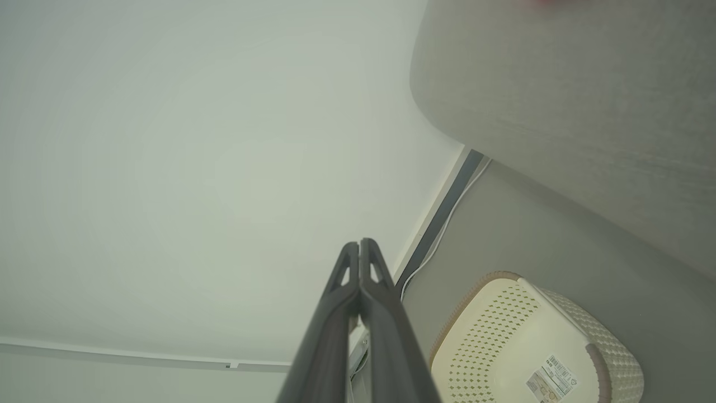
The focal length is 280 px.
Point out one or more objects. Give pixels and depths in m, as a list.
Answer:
- seat [570, 89]: 0.171 m
- basket [531, 341]: 0.506 m

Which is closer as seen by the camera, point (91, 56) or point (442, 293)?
point (91, 56)

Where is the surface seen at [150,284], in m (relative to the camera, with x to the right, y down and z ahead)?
(-0.578, 0.174, 0.751)

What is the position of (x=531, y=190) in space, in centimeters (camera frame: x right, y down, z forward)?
(38.3, -7.0, 59.4)

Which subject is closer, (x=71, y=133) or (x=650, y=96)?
(x=650, y=96)

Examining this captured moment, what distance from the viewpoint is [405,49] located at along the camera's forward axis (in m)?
0.589

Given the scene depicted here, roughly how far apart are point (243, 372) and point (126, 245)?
57.5 cm

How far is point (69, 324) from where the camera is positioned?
0.755m

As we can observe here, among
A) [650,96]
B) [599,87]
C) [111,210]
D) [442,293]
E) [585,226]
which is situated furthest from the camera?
[442,293]

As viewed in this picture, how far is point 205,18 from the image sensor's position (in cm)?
48.7

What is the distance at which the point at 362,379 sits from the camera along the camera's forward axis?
108.8 cm

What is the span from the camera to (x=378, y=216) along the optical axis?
0.801 meters

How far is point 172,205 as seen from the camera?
2.137 ft

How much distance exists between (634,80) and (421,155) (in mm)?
607

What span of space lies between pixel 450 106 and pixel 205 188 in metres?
0.576

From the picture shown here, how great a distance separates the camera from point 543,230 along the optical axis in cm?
54.7

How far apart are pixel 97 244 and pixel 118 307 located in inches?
8.81

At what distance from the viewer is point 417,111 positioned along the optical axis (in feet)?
2.188
